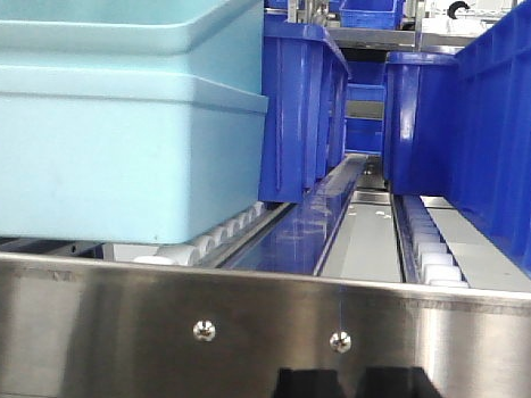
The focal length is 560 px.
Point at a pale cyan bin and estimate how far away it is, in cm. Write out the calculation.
Pixel: (126, 156)
Endpoints: (117, 240), (126, 71)
Span in pixels = √((126 - 117)² + (240 - 71)²) = 169 px
True span ≈ 10.2 cm
Depth = focal length · true span / span in pixels = 560 · 10.2 / 169 = 33.8 cm
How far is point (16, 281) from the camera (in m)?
0.241
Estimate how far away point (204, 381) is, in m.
0.243
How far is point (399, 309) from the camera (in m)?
0.232
